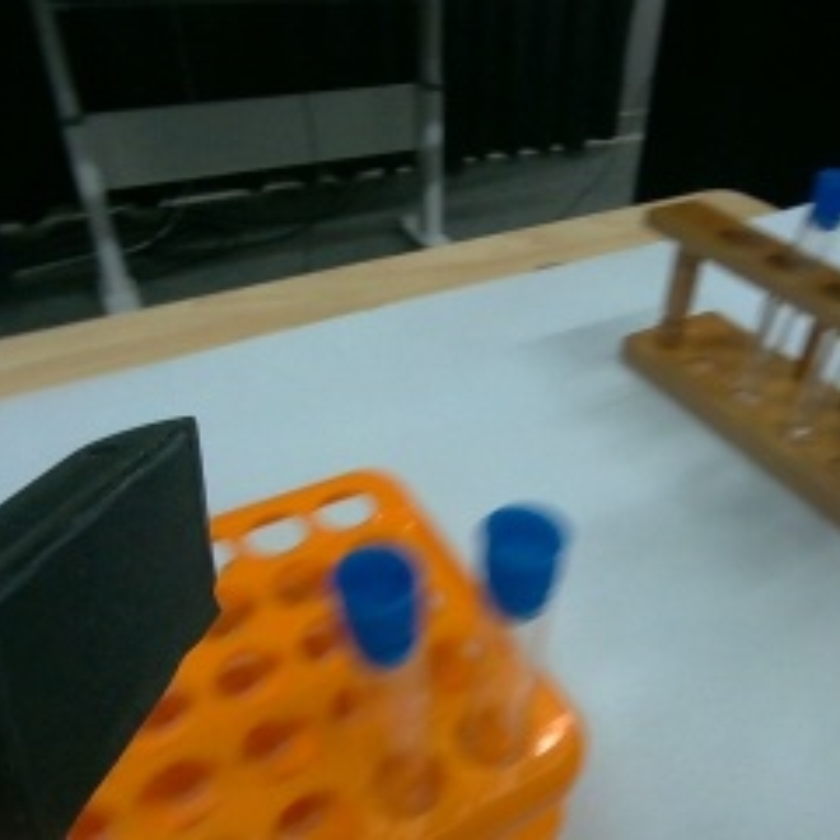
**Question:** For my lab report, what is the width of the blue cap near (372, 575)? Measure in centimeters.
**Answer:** around 1.2 cm

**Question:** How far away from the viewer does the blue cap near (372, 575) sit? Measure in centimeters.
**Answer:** around 13.3 cm

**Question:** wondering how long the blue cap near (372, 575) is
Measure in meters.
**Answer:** around 0.021 m

